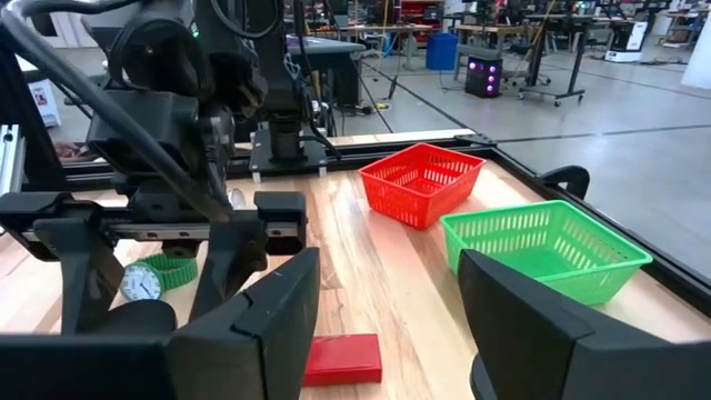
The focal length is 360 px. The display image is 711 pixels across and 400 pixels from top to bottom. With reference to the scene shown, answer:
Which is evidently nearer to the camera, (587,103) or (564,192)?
(564,192)

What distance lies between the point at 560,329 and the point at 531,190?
1.782 ft

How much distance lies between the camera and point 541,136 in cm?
336.2

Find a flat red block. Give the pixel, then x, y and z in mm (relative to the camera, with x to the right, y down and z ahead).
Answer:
(341,358), at (-11, 119, 272)

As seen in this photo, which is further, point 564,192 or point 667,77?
point 667,77

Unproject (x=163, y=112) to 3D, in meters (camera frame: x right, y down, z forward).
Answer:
(-0.108, -0.050, 0.201)

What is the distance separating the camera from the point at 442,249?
1.379ft

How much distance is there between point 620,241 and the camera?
13.16 inches

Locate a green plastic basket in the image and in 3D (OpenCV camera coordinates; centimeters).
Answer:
(544,250), at (21.4, 5.6, 40.8)

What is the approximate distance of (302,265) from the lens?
0.092m

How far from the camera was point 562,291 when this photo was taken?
30.0cm

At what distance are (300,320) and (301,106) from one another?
50.8 cm

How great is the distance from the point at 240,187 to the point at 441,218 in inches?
13.29

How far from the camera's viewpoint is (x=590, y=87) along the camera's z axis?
4.984m

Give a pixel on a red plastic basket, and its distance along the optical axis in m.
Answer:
(422, 180), 0.574 m

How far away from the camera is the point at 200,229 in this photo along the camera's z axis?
0.791 feet

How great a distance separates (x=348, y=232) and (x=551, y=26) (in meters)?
4.814

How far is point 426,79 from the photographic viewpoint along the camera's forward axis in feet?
16.870

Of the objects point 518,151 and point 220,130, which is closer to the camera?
point 220,130

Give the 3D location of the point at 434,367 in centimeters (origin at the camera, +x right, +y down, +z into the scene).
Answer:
(6.2, 13.0, 28.3)
